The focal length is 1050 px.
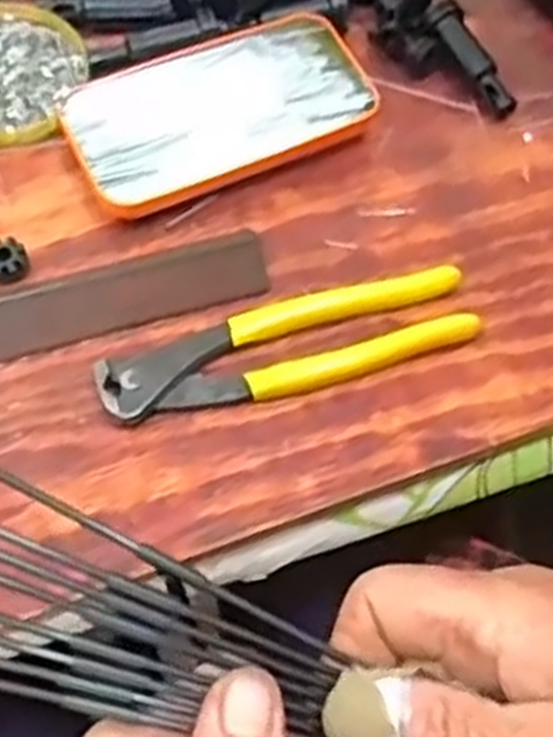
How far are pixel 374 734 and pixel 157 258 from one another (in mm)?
262

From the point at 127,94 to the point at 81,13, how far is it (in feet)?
0.187

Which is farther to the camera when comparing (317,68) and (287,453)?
(317,68)

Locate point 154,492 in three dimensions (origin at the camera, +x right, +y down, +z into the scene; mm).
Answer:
(-50, 51, 430)

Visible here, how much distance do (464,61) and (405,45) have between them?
1.27 inches

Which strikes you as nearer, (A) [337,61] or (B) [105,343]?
(B) [105,343]

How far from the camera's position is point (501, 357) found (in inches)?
18.41

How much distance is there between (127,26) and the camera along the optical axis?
53.9 cm

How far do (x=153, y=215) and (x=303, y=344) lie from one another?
0.311 ft

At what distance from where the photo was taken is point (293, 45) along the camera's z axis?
1.765 feet

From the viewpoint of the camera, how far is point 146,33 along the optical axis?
21.05 inches

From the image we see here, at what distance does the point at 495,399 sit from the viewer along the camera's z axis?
1.499ft

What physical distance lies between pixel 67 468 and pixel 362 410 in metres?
0.128

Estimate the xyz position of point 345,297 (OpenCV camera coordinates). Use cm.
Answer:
(3.1, -3.2, 47.4)

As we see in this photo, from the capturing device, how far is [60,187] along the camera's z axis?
0.501 meters

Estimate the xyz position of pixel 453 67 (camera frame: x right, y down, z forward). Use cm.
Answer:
(9.0, -15.4, 54.5)

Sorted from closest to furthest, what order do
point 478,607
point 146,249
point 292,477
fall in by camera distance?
point 478,607, point 292,477, point 146,249

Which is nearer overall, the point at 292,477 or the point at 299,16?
the point at 292,477

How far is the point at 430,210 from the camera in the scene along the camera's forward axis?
1.657 ft

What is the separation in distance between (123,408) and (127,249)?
0.295ft

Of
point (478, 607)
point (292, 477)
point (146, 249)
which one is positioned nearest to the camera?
point (478, 607)

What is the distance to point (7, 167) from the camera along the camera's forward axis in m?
0.507

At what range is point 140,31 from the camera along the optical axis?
535mm
